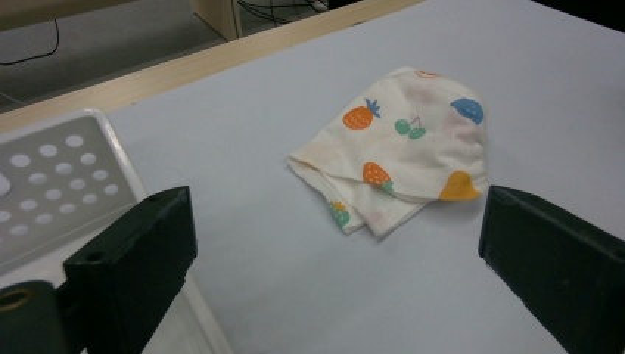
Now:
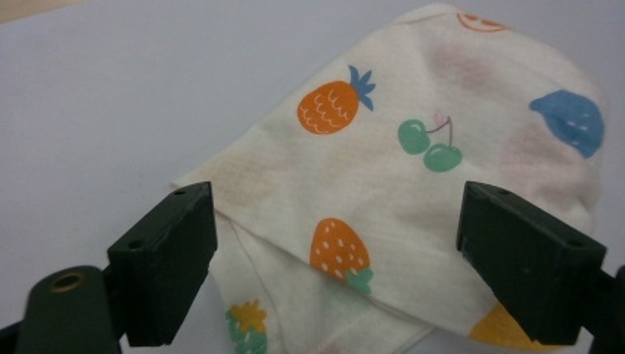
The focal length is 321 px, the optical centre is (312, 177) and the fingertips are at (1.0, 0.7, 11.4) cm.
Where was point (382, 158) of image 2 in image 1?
[389, 137]
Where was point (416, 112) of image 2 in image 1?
[402, 116]
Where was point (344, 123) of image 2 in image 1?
[367, 124]
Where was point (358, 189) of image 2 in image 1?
[379, 151]
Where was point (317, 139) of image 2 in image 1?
[355, 132]
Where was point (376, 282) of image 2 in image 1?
[395, 186]
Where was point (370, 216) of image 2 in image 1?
[387, 161]
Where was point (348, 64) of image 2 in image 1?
[364, 98]
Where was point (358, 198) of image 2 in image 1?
[380, 154]
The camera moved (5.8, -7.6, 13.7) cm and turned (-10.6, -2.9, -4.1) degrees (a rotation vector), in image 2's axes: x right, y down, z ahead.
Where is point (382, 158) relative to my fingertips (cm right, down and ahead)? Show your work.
Match in image 1: (389, 137)
Lens distortion: small
Corrected for the turn = (389, 137) rotated by (10.6, 2.9, 4.1) degrees = (415, 80)
Disparity in y = 80 - 158 = -78 px
Pixels from centre = 80 - 177 = -97 px
Depth = (focal length * move down - pixels from centre * move ahead) / disparity = (321 * (-7.6) - (-97) * 13.7) / (-78) = (-2439.6 - (-1328.9)) / (-78) = -1110.7 / (-78) = 14.2 cm
Right of the camera = (x - centre x) * depth / focal length = (382 - 312) * 14.2 / 321 = 3.1 cm
Down from the camera = (y - centre y) * depth / focal length = (158 - 177) * 14.2 / 321 = -0.8 cm
Offset = (right, down, depth) - fingertips = (3.1, -0.8, 14.2) - (1.0, 0.7, 11.4) = (2.1, -1.5, 2.8) cm
Would closing now pinch that exact spot? no
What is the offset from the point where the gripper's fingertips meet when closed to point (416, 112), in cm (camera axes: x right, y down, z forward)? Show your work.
Match in image 1: (402, 116)
Lens distortion: small
Corrected for the turn = (402, 116) rotated by (10.6, 2.9, 4.1) degrees = (432, 58)
Disparity in y = 58 - 112 = -54 px
Pixels from centre = 58 - 177 = -119 px
Depth = (focal length * move down - pixels from centre * move ahead) / disparity = (321 * (-7.6) - (-119) * 13.7) / (-54) = (-2439.6 - (-1630.3)) / (-54) = -809.3 / (-54) = 15.0 cm
Right of the camera = (x - centre x) * depth / focal length = (416 - 312) * 15.0 / 321 = 4.9 cm
Down from the camera = (y - centre y) * depth / focal length = (112 - 177) * 15.0 / 321 = -3.0 cm
Offset = (right, down, depth) - fingertips = (4.9, -3.0, 15.0) - (1.0, 0.7, 11.4) = (3.9, -3.7, 3.6) cm
Would closing now pinch that exact spot? no
